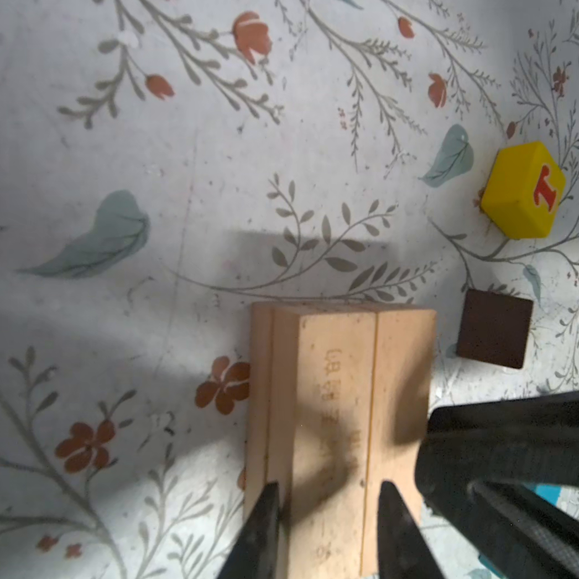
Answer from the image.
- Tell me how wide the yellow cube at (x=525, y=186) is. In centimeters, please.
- 3.3 centimeters
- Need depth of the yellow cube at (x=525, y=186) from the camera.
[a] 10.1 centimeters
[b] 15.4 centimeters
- b
